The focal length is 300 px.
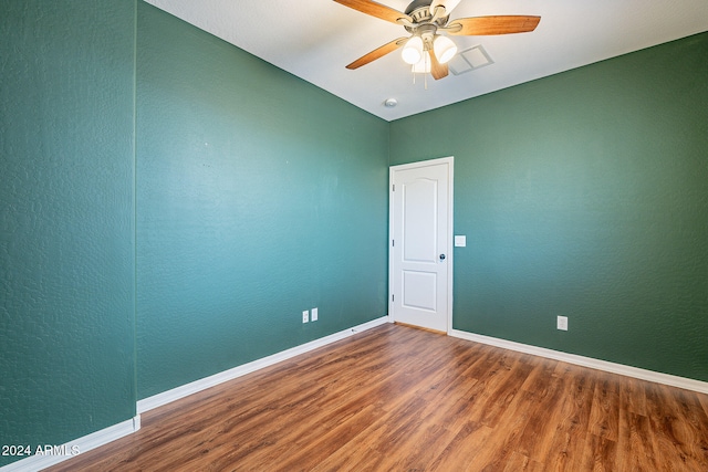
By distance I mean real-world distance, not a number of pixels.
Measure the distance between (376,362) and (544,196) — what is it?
236cm

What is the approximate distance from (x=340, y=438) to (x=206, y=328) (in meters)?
1.32

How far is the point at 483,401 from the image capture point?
2176 millimetres

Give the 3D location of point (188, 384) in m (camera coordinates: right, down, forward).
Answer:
(-1.25, 1.12, 2.27)

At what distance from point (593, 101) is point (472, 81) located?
3.61 ft

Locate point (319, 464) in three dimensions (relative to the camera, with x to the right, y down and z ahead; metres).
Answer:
(-0.18, 1.20, 1.57)

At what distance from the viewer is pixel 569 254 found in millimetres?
2893

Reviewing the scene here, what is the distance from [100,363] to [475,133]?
3880mm

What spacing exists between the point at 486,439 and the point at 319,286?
1.99 metres

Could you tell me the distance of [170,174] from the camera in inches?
85.7

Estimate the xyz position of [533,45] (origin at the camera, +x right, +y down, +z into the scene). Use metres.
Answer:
(1.49, -1.58, 2.49)

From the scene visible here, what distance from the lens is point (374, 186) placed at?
13.2 ft

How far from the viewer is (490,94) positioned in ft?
11.0

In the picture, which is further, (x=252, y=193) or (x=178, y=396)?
(x=252, y=193)

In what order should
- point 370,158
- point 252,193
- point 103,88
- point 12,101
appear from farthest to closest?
point 370,158
point 252,193
point 103,88
point 12,101

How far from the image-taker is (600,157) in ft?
9.02

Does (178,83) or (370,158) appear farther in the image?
(370,158)

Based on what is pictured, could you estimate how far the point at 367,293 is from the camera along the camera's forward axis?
3.90 meters

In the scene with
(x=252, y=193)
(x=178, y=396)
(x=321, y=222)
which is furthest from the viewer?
(x=321, y=222)

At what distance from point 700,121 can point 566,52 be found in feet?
3.75

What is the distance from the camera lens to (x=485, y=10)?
2074 millimetres

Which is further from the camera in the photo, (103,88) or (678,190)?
(678,190)

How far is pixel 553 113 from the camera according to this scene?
299cm
